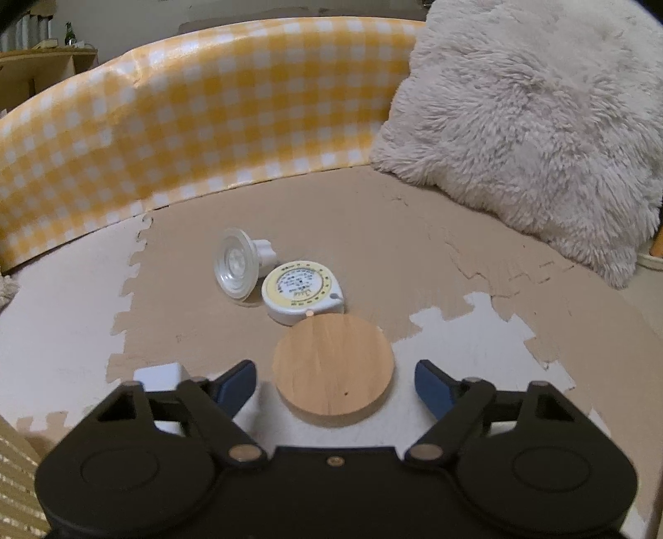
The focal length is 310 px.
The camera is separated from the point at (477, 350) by 18.4 cm.
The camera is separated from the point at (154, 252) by 28.2 cm.
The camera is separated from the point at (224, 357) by 18.8 cm.
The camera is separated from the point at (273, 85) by 29.9 cm.
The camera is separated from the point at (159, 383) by 14.6 cm.
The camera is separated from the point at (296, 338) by 17.8 cm.
